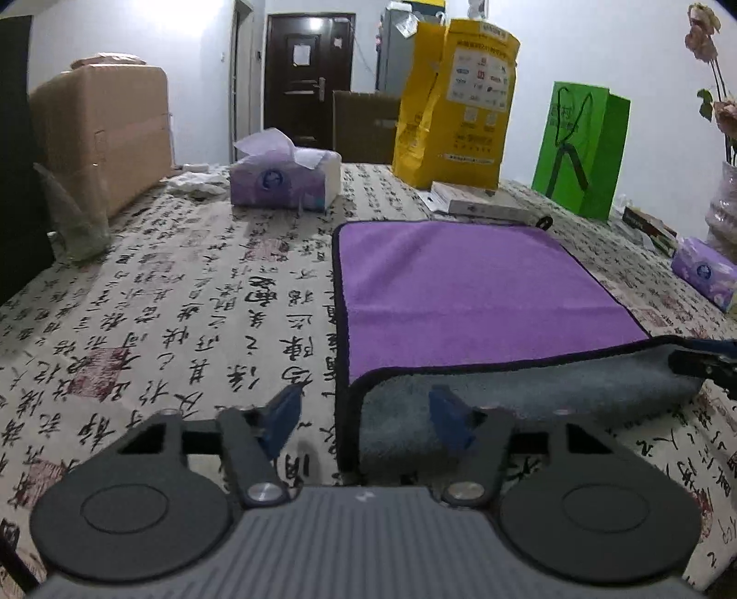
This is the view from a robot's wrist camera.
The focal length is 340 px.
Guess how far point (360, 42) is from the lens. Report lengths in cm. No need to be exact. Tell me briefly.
The photo places point (360, 42) at a depth of 348 centimeters.
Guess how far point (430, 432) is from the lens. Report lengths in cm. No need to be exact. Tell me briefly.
The photo places point (430, 432) at a depth of 14 centimeters.
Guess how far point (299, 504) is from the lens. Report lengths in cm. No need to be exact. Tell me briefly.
The photo places point (299, 504) at a depth of 5 centimeters.
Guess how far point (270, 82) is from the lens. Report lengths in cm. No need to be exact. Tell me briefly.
The photo places point (270, 82) at a depth of 369 centimeters.
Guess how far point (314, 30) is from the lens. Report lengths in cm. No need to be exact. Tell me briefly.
The photo places point (314, 30) at a depth of 334 centimeters.
